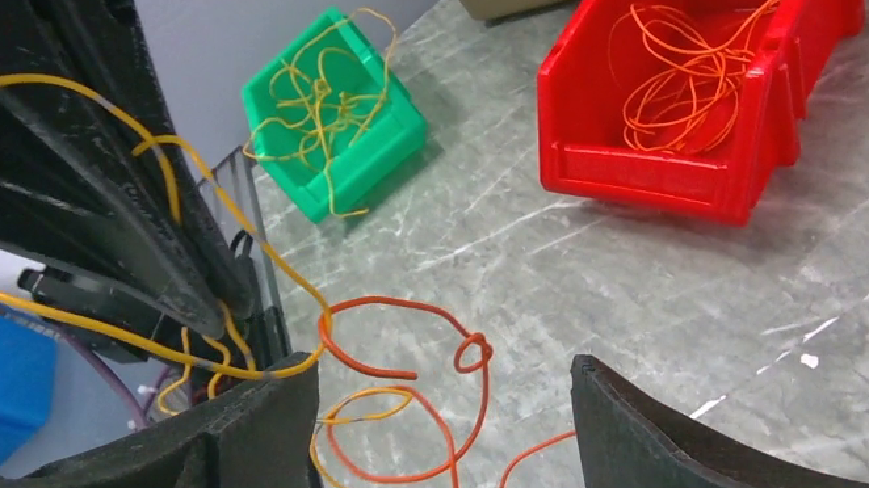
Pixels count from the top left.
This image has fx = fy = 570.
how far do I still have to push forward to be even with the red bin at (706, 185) Around 12.9 centimeters
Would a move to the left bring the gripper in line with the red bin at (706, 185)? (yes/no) No
